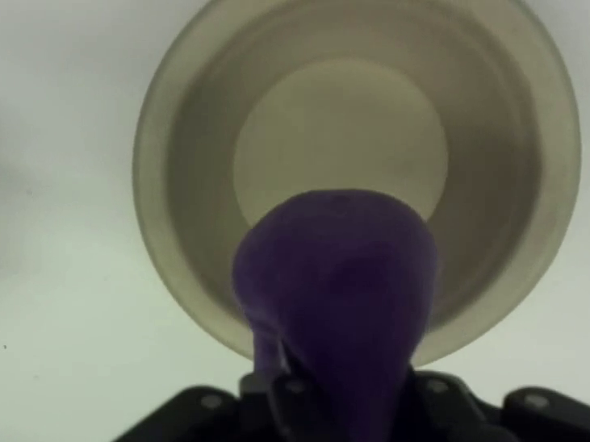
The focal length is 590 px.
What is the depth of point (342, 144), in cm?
24.2
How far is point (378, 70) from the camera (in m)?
0.231
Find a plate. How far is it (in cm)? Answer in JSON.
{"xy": [342, 118], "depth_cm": 23.8}
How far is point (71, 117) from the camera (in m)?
0.250
